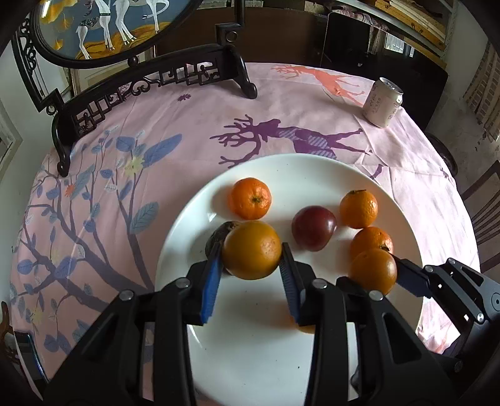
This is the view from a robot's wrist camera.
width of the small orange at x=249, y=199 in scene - 3.7 centimeters
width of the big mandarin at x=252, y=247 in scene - 3.4 centimeters
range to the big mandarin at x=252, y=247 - 10.1 centimeters
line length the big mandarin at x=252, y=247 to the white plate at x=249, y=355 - 10.8 centimeters
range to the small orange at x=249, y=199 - 16.0 centimeters
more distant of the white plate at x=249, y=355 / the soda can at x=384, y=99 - the soda can
